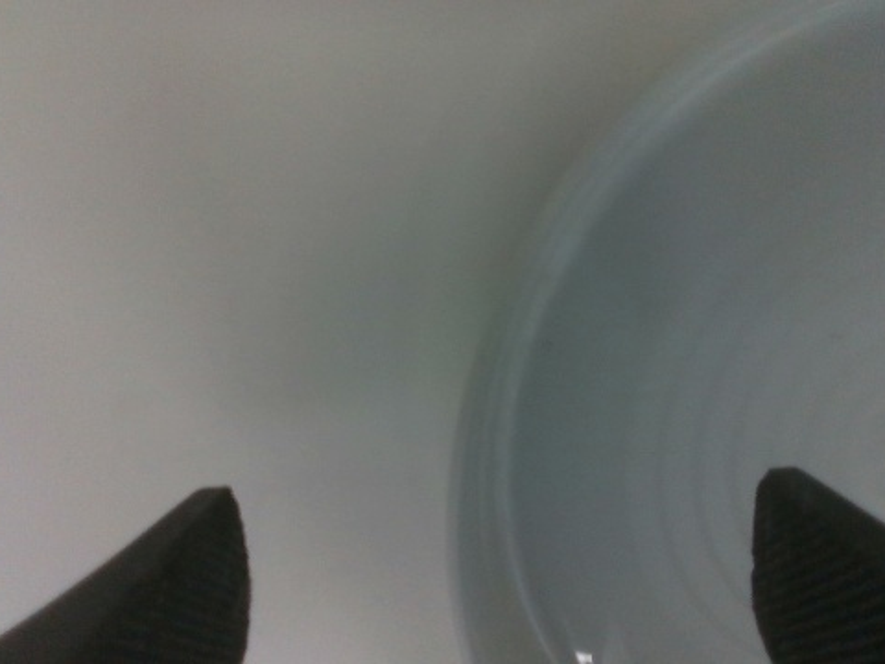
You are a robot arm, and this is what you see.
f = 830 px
### Tell me the end-effector-frame translation to the white bowl at x=791, y=307. I need it in centimetres.
right: 4.9, up: 2.5, forward: 3.2

